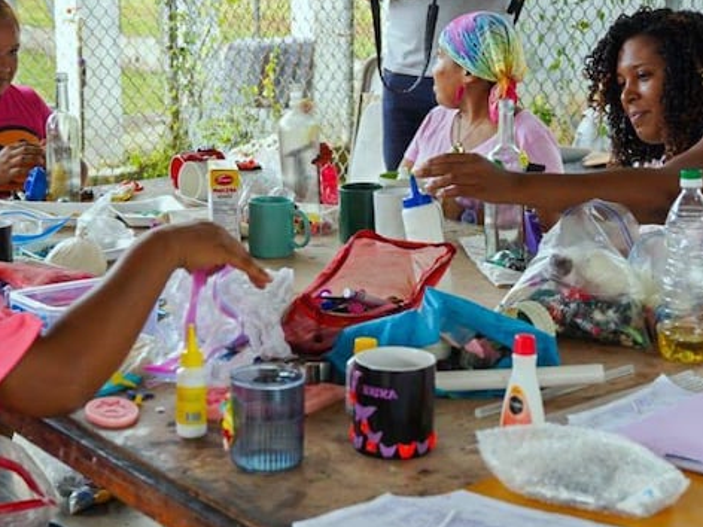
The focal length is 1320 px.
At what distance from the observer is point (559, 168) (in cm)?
359

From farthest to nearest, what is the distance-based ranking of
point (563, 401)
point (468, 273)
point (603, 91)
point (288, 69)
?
point (288, 69), point (603, 91), point (468, 273), point (563, 401)

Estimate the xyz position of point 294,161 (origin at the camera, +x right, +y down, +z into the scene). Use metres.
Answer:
(-0.16, -0.29, 3.71)

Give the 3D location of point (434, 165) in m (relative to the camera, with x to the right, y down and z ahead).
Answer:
(0.17, -0.20, 2.70)

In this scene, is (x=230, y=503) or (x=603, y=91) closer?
(x=230, y=503)

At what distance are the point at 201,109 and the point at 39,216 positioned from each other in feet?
11.2

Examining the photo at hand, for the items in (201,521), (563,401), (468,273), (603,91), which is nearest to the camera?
(201,521)

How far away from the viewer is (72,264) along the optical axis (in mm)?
2769

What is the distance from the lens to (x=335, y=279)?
2375 millimetres

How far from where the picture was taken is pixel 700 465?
1.70 m

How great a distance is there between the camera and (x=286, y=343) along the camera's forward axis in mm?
2090

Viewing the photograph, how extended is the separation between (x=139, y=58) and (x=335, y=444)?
10.3 m

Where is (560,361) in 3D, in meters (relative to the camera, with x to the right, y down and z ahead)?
(0.33, 0.16, 2.15)

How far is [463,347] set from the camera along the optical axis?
204 centimetres

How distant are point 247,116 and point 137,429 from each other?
5.46 meters

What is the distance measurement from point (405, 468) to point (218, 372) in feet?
1.24

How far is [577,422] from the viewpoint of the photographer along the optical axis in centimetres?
187

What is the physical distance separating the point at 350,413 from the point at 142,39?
1039 centimetres

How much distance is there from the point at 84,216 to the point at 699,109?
1.46m

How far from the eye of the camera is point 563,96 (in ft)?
25.8

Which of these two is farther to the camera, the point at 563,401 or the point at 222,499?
the point at 563,401

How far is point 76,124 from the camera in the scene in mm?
4055
